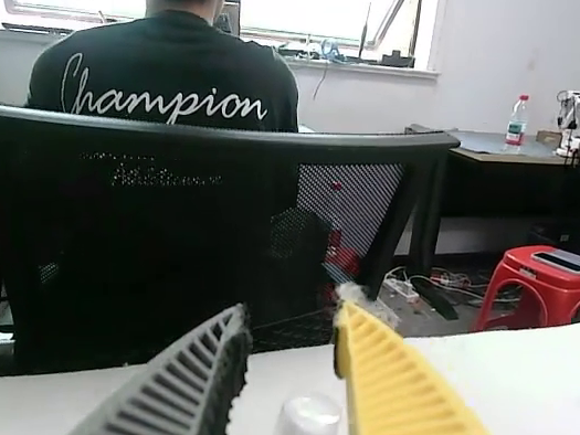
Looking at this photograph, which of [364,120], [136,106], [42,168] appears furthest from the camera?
[364,120]

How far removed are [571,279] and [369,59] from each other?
1294 millimetres

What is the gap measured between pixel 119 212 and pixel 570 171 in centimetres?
205.5

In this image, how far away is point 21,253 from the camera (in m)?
0.52

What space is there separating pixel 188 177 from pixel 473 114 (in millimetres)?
2272

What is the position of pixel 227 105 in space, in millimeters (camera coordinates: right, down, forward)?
(-96, -170, 755)

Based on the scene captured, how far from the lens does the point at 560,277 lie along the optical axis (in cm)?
153.8

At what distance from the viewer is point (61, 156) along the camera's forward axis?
1.448 ft

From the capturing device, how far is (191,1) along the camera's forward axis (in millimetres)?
752

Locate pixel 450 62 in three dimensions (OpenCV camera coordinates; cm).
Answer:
(75.3, -73.0, 234.6)

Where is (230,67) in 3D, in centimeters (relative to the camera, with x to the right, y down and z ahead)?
(-9.1, -22.9, 75.9)

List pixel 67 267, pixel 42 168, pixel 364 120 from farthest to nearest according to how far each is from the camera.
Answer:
1. pixel 364 120
2. pixel 67 267
3. pixel 42 168

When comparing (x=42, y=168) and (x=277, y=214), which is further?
(x=277, y=214)

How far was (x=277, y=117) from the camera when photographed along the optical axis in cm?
80.9

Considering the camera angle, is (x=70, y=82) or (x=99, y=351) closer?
(x=99, y=351)

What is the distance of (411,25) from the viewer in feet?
7.69

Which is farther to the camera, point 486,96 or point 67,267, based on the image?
point 486,96

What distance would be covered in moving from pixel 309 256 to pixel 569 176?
1969mm

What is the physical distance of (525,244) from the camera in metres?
2.67

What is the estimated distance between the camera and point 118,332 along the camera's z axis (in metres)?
0.57

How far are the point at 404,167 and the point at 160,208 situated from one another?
0.26 meters

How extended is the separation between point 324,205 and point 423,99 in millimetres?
1987

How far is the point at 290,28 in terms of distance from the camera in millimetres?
2224
